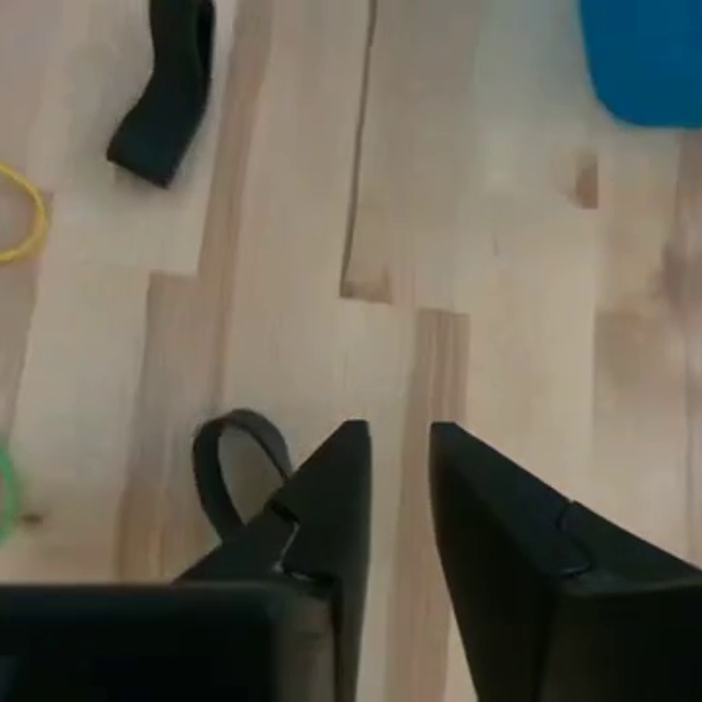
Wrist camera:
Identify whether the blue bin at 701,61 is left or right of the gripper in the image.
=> right
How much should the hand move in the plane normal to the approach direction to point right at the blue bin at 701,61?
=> 9.0 centimeters to the right / 6.9 centimeters up
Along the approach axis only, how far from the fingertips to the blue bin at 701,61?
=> 10.3 centimeters
